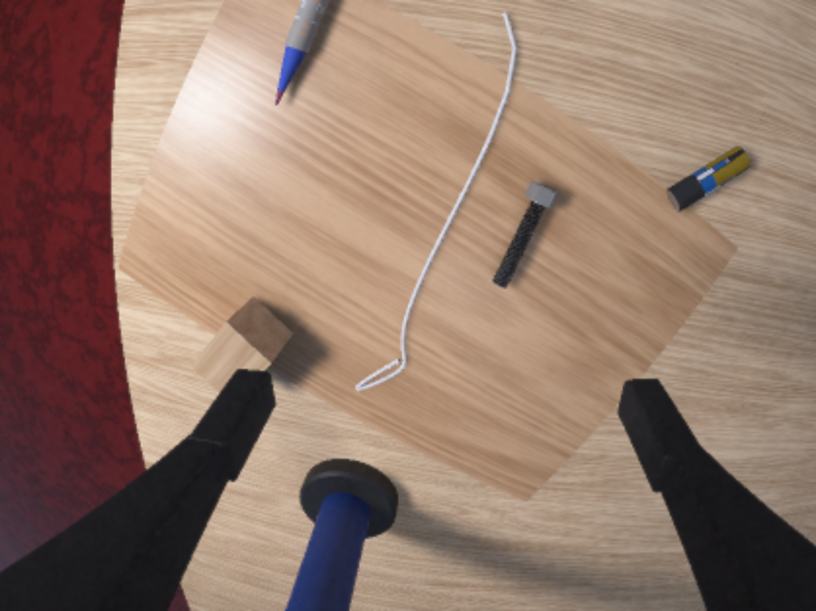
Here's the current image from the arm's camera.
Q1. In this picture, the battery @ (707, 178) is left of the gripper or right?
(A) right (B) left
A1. (A)

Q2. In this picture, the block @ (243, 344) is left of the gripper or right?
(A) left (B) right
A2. (A)

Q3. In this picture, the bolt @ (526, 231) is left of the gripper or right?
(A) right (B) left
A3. (A)

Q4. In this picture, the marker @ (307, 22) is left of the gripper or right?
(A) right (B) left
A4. (B)

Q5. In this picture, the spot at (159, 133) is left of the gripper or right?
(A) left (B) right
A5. (A)

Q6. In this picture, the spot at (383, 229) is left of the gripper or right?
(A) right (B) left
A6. (B)

